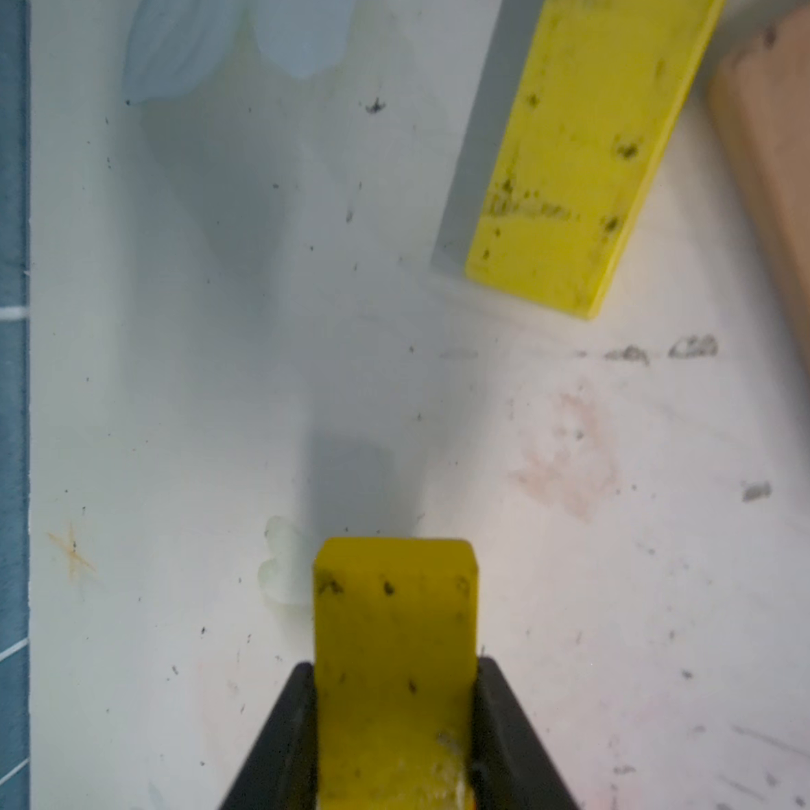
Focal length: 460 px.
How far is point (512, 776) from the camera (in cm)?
6.4
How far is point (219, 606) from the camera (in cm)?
19.0
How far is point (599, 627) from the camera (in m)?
0.12
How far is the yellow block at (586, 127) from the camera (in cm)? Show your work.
Actual size ≈ 3.0 cm
Opposite edges: (513, 102), (661, 154)
Size in pixels = √((661 - 513)² + (154 - 102)²) = 157 px
Distance from the camera = focal length · actual size / size in pixels = 460 · 3.0 / 157 = 8.8 cm
